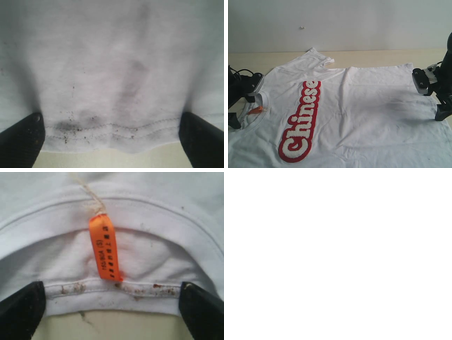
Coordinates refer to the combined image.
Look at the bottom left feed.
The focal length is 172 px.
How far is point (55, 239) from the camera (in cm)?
11.3
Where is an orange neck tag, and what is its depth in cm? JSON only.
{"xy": [104, 247], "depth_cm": 9.6}
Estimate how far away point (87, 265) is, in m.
0.118
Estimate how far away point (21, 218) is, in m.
0.109
